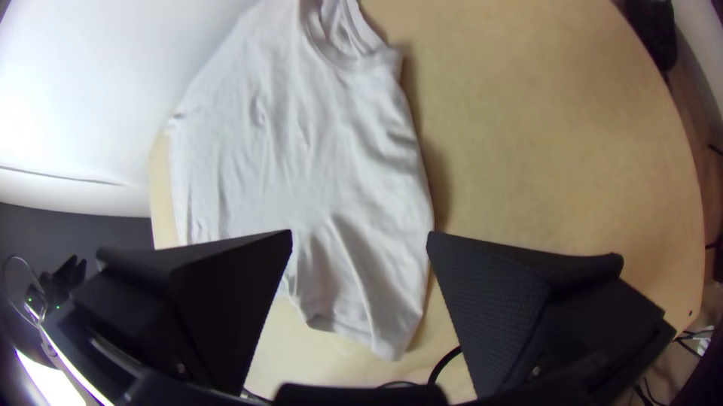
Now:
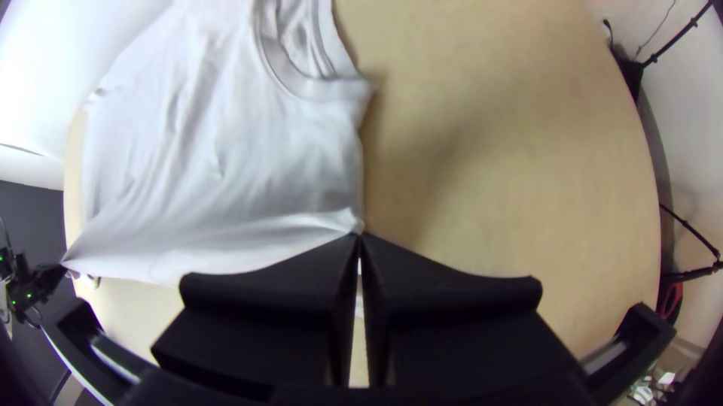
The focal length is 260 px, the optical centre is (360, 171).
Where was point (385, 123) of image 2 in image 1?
[416, 80]
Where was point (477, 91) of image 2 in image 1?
[479, 42]
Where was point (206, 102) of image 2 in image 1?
[282, 96]
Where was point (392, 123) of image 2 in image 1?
[420, 79]
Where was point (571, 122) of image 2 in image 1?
[566, 49]
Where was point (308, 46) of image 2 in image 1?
[349, 38]
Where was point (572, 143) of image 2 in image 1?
[570, 65]
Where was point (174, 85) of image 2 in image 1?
[251, 90]
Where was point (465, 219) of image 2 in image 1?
[487, 139]
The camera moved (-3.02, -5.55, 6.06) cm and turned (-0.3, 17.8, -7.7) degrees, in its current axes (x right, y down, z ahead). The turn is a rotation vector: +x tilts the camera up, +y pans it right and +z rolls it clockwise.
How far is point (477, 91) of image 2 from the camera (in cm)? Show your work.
In image 1: (479, 42)
Lens distortion: too large to triangulate
Estimated depth ≈ 19.0 cm
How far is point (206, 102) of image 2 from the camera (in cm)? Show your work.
In image 1: (282, 96)
Lens distortion: too large to triangulate
Estimated depth ≈ 23.5 cm
